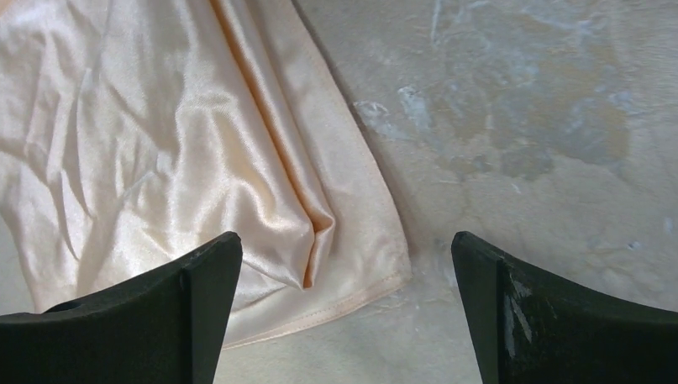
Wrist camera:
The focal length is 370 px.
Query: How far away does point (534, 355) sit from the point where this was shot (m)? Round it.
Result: About 0.08 metres.
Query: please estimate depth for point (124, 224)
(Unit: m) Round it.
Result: About 0.22 metres.
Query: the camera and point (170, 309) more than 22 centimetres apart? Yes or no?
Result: No.
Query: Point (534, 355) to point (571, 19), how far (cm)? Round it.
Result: About 12 centimetres.
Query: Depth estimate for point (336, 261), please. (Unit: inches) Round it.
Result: About 7 inches.
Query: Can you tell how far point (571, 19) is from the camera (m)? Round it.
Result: About 0.13 metres.
